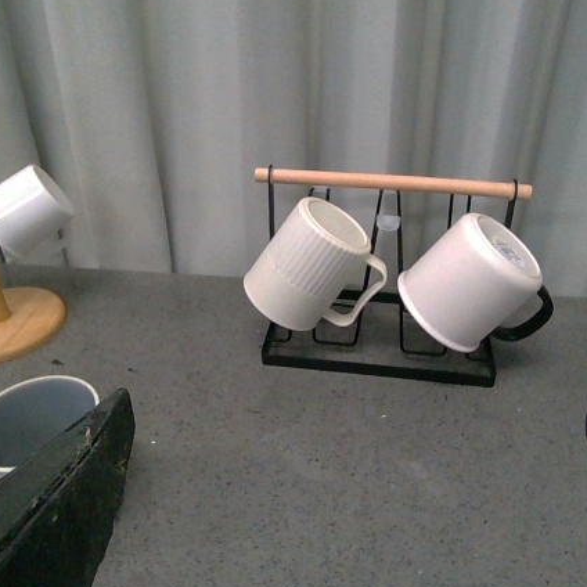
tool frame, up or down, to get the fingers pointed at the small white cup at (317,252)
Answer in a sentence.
It's down.

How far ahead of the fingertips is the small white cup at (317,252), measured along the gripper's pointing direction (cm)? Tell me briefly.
Roughly 33.1 cm ahead of the tips.

